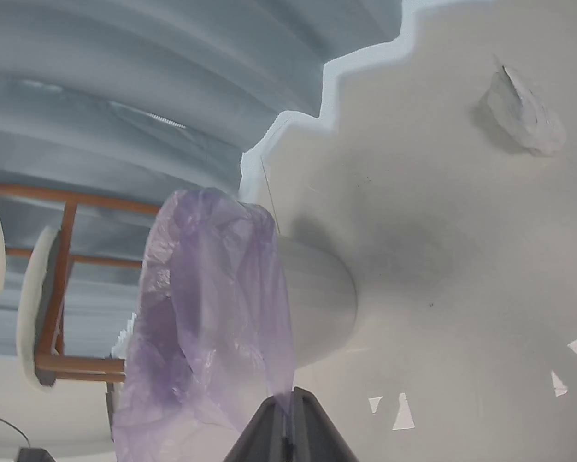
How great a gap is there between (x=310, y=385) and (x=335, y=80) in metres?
0.567

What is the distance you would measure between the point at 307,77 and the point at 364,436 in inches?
22.75

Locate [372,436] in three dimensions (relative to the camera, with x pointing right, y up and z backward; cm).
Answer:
(11.6, -27.3, -23.7)

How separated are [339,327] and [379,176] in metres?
0.223

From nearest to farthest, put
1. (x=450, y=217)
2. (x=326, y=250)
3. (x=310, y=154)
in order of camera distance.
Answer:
(x=450, y=217)
(x=326, y=250)
(x=310, y=154)

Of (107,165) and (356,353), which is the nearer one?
(356,353)

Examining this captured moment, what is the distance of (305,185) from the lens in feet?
1.444

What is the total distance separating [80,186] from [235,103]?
0.417m

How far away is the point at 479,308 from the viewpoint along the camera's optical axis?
0.681 ft

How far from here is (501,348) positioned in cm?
17.5

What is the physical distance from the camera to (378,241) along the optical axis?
12.56 inches

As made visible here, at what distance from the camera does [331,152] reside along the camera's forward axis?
1.369ft

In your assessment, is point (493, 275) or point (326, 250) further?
point (326, 250)

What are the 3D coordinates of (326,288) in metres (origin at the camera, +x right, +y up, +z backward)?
(0.045, -0.067, -0.273)

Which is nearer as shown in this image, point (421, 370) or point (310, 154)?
point (421, 370)

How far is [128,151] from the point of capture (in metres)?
0.378

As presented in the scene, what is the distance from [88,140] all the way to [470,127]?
578mm

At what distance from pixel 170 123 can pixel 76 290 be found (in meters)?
0.942

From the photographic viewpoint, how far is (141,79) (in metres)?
0.352

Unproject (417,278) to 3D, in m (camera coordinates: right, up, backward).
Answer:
(0.161, -0.055, -0.269)

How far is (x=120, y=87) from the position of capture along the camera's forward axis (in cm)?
34.5

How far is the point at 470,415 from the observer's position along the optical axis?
0.170m

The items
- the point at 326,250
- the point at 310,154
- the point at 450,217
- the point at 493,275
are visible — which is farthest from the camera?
the point at 310,154
